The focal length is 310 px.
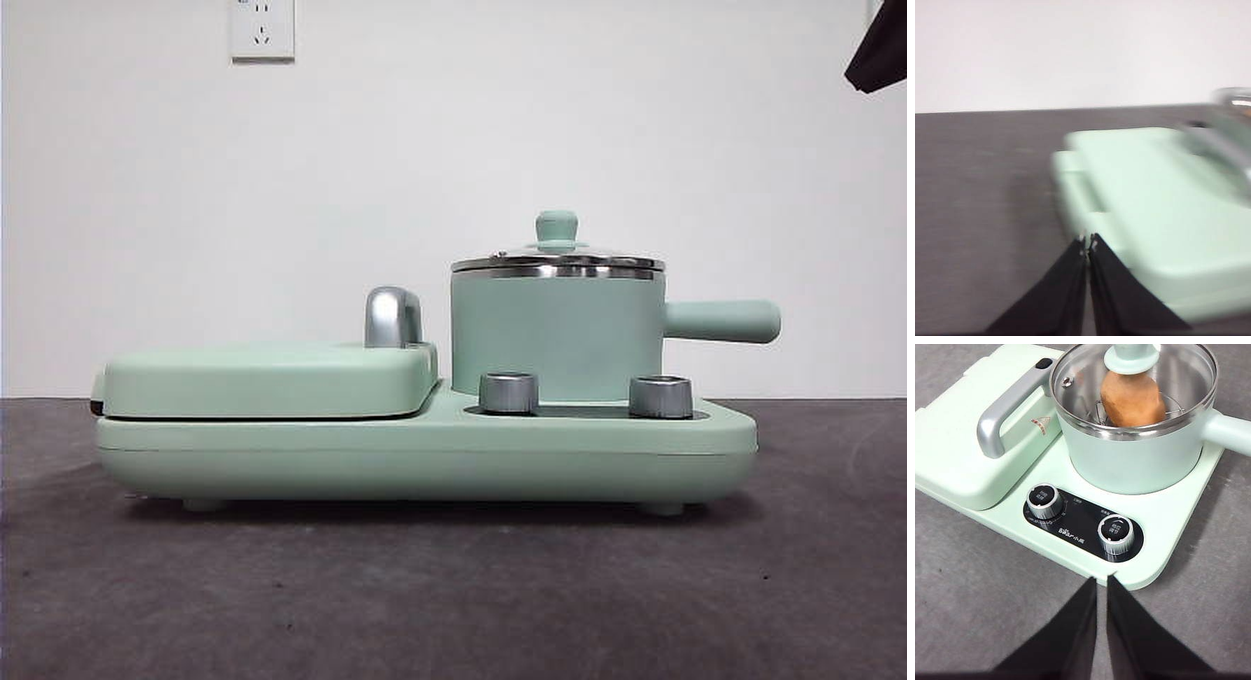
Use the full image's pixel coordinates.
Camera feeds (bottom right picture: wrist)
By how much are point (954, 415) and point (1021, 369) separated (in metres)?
0.111

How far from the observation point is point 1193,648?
0.290 meters

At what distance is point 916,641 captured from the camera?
1.105 feet

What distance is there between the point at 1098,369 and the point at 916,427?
0.753 feet

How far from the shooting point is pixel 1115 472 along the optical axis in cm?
30.4

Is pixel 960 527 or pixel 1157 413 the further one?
pixel 960 527

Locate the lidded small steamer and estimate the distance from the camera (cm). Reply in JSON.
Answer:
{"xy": [1140, 449], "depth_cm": 27.2}

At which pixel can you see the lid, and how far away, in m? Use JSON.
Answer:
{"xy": [1133, 382], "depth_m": 0.288}

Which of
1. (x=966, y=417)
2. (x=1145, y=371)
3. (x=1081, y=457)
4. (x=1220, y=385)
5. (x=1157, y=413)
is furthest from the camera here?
(x=1220, y=385)

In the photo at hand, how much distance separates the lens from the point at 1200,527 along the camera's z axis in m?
0.357

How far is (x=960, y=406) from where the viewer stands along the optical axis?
401 mm

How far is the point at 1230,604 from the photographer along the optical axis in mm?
305

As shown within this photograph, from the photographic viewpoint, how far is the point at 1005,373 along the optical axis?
42.8 centimetres

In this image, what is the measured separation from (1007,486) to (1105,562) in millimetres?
139

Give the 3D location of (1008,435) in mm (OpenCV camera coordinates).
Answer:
(-80, -82, 344)

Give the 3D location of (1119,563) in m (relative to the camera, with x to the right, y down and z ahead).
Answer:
(0.034, 0.047, 0.288)

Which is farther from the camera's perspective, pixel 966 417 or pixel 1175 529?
pixel 966 417

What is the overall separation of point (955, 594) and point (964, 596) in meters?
0.012

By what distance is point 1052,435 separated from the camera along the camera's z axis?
0.381 metres
